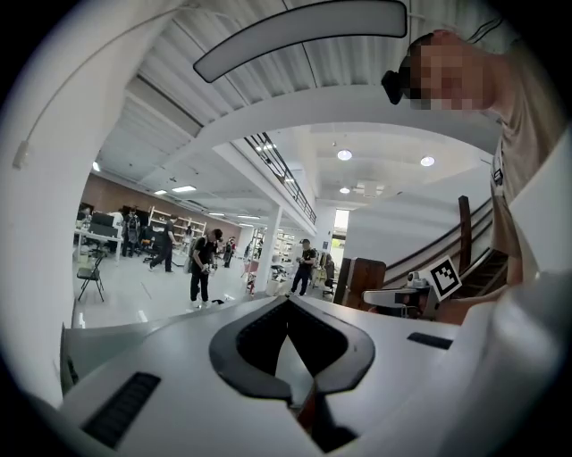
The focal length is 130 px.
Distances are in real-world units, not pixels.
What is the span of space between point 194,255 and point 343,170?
7468 millimetres

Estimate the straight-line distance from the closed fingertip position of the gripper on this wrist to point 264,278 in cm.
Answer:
370.3

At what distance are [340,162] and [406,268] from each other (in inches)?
240.24

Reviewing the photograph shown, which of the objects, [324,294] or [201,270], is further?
[324,294]

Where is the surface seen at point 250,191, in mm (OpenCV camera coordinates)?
(-1011, -1097, 3750)

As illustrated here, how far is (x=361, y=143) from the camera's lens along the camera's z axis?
4.551 m

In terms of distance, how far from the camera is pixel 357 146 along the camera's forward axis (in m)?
4.801

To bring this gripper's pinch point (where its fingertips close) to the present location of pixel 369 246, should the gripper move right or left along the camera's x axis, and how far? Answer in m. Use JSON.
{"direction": "right", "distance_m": 1.272}

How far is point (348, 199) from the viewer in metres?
7.735

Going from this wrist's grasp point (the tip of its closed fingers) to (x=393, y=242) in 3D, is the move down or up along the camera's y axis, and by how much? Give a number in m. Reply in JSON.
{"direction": "down", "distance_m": 0.141}

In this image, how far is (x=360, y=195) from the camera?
293.59 inches

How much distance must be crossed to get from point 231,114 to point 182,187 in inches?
109.03

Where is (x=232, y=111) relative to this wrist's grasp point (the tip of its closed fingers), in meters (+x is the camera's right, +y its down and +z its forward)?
(-0.621, -1.428, 1.100)

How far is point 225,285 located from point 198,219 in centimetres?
364.7

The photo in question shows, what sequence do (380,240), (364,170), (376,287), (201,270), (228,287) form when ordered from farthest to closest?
(364,170), (228,287), (201,270), (380,240), (376,287)

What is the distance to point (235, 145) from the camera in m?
1.941

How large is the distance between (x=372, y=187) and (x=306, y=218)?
430.0 cm

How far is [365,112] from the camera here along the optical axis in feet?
2.521

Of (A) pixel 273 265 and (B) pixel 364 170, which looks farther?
(B) pixel 364 170

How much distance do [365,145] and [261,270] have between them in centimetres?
615.3

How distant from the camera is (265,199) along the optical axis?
345.0cm

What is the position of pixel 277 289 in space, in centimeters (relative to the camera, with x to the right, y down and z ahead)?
(-22.0, 160.5, 340.5)

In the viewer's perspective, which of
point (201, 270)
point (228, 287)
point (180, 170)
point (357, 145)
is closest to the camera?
point (201, 270)

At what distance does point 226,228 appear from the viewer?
6.755 m

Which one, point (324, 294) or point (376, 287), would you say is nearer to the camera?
point (376, 287)

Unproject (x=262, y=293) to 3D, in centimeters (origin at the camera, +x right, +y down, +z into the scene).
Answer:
(-62.7, 171.4, 339.1)

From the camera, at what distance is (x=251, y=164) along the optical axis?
8.067 feet
